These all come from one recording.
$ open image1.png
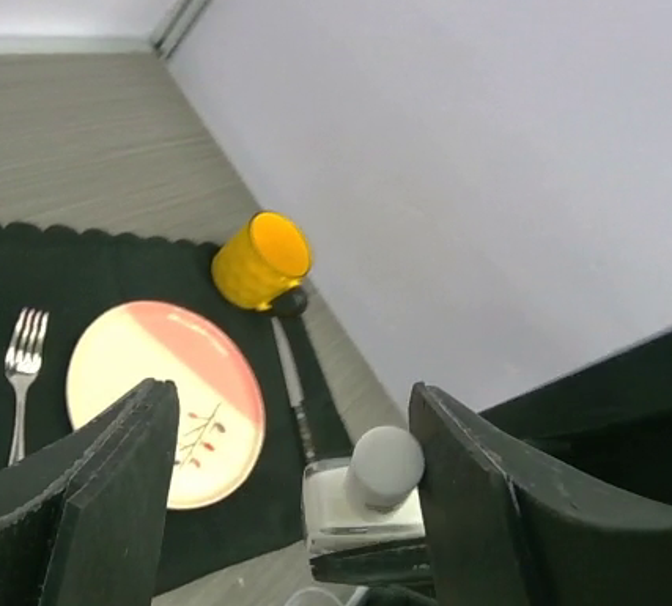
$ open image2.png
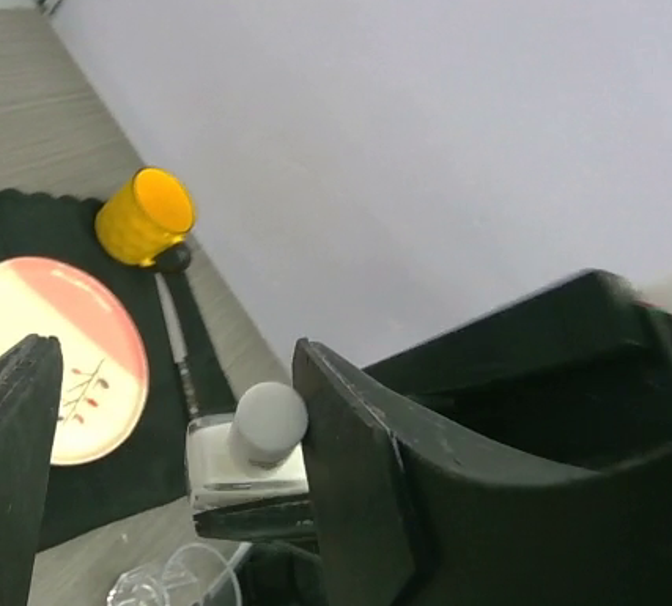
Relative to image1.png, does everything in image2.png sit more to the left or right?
left

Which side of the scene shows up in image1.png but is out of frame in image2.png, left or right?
left

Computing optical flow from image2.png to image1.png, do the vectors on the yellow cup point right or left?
right

